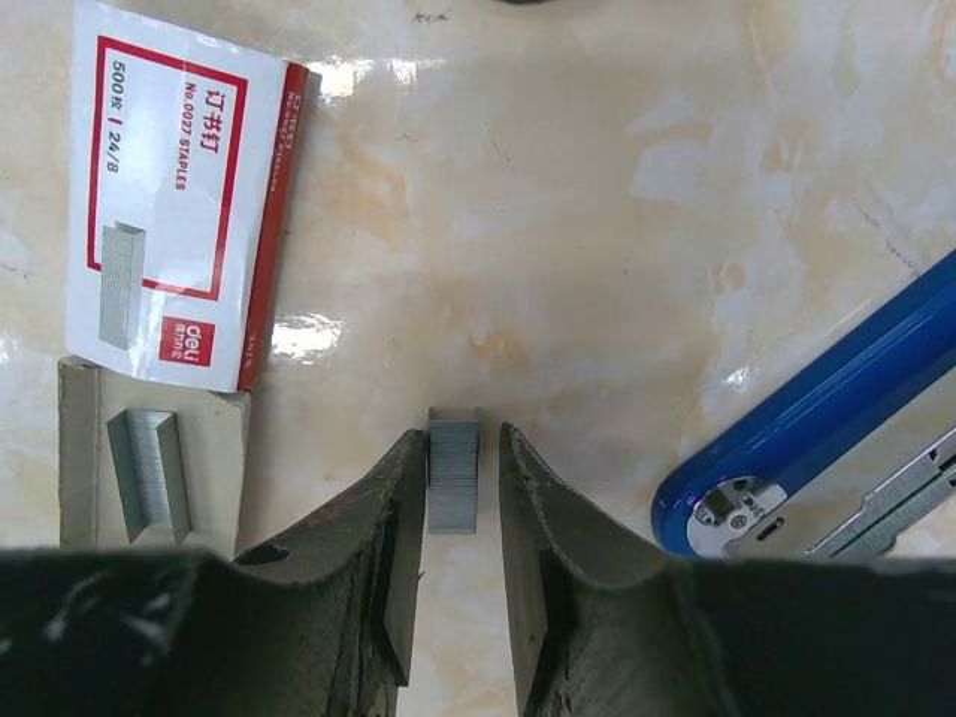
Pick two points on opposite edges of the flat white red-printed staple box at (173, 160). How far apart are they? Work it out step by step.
Real size: about 6.8 cm
Edge pixels: (133, 375), (198, 33)
Size in the image = sqrt((198 - 133)^2 + (375 - 33)^2) = 348 px
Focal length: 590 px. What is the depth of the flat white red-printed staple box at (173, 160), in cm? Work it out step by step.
Depth = focal length * real size / size in the image = 590 * 6.8 / 348 = 11.5 cm
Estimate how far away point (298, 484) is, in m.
0.154
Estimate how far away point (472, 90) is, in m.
0.122
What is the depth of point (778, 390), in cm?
15.2
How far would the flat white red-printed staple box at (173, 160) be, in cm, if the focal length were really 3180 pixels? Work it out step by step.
Depth = focal length * real size / size in the image = 3180 * 6.8 / 348 = 62.1 cm
